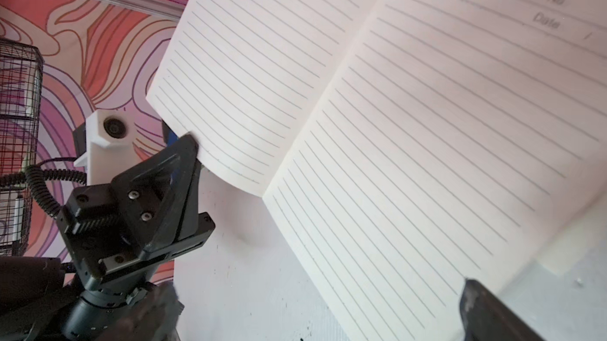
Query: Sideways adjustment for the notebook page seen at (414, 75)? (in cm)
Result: 5.5 centimetres to the right
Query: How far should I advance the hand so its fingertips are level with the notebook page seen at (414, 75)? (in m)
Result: 0.112 metres
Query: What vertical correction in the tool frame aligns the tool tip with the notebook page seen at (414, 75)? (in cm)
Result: 3.7 centimetres up
